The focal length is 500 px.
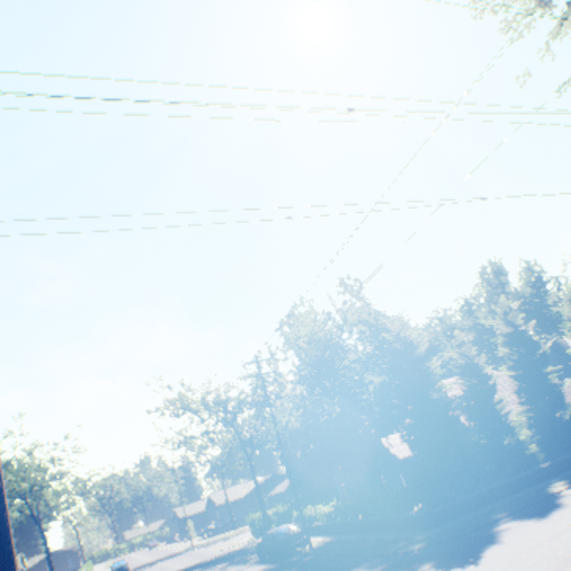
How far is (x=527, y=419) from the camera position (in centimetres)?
2800

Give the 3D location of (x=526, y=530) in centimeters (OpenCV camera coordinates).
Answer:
(827, 844, 1551)

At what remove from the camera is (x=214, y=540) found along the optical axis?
63814mm

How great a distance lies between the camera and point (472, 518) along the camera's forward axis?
66.5 ft

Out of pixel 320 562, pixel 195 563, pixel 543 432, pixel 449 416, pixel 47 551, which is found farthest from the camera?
pixel 47 551

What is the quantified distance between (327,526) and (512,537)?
18.7m

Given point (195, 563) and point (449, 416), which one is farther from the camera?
point (195, 563)

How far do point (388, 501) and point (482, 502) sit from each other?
16.5ft

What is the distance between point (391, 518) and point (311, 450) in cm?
749

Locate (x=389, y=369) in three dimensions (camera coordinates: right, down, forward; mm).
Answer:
(5979, 4901, 27397)

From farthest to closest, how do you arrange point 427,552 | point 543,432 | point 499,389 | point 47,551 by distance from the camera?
point 47,551 > point 499,389 > point 543,432 > point 427,552

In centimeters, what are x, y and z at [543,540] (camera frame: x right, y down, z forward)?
(785, 777, 1367)

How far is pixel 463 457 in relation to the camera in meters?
24.3

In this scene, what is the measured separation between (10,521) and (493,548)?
15.1 meters

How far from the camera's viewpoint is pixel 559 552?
12.0 m

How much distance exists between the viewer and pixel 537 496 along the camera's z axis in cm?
2041

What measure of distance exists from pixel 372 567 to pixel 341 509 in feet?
42.8

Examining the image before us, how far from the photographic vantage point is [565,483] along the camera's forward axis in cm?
2117

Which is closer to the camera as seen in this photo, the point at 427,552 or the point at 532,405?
the point at 427,552

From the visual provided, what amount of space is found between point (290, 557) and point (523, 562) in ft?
59.4

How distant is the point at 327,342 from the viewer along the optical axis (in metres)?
29.3

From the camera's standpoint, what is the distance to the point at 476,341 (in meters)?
74.0
